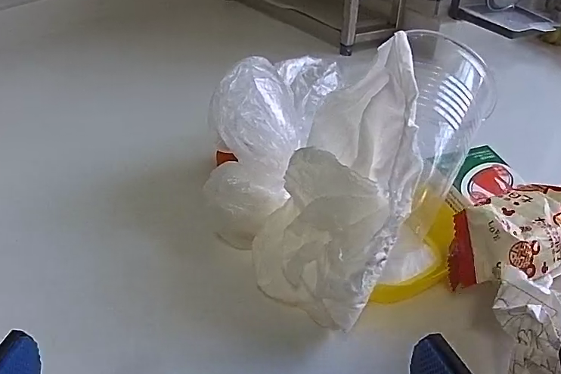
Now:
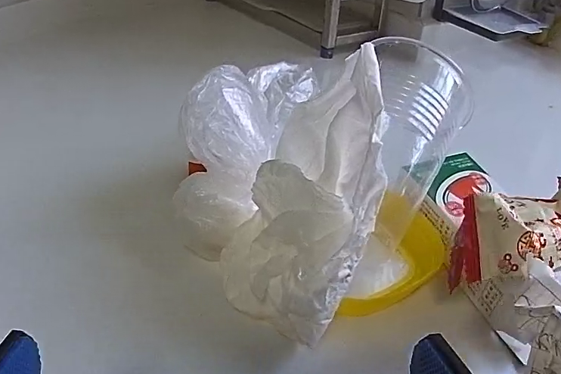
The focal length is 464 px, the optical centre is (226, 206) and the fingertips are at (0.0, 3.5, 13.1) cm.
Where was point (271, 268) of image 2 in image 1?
[305, 254]
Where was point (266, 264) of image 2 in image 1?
[300, 250]
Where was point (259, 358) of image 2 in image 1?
[288, 346]
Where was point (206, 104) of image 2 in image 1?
[238, 93]
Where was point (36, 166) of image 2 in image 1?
[60, 159]
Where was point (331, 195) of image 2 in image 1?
[366, 180]
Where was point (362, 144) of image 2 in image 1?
[396, 129]
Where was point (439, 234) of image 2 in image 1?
[463, 224]
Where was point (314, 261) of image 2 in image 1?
[349, 245]
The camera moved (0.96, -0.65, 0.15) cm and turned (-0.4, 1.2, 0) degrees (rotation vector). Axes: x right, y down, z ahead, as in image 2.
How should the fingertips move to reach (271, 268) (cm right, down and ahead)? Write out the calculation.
Match in image 1: (305, 254)
Lens distortion: small
Without the rotation = (305, 254) rotated by (0.4, -1.2, 0) degrees = (295, 251)
Disparity in x = 295 - 271 = 24 px
Pixels from centre = 295 - 226 = 69 px
Depth = (focal length × move right - pixels from centre × move ahead) / disparity = (464 × 0.96 - 69 × 0.15) / 24 = (445.44 - 10.35) / 24 = 435.09 / 24 = 18.1 cm
Right of the camera = (x - centre x) × depth / focal length = (271 - 226) × 18.1 / 464 = 1.8 cm
Down from the camera = (y - centre y) × depth / focal length = (268 - 206) × 18.1 / 464 = 2.4 cm
Offset = (right, down, depth) - fingertips = (1.8, 2.4, 18.1) - (0.0, 3.5, 13.1) = (1.8, -1.1, 5.0) cm
Would the fingertips close on that exact spot? no
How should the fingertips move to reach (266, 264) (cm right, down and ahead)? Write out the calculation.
Match in image 1: (300, 250)
Lens distortion: small
Without the rotation = (300, 250) rotated by (0.4, -1.2, 0) degrees = (290, 247)
Disparity in x = 290 - 266 = 24 px
Pixels from centre = 290 - 226 = 64 px
Depth = (focal length × move right - pixels from centre × move ahead) / disparity = (464 × 0.96 - 64 × 0.15) / 24 = (445.44 - 9.6) / 24 = 435.84 / 24 = 18.2 cm
Right of the camera = (x - centre x) × depth / focal length = (266 - 226) × 18.2 / 464 = 1.6 cm
Down from the camera = (y - centre y) × depth / focal length = (264 - 206) × 18.2 / 464 = 2.3 cm
Offset = (right, down, depth) - fingertips = (1.6, 2.3, 18.2) - (0.0, 3.5, 13.1) = (1.6, -1.2, 5.1) cm
Would the fingertips close on that exact spot? no
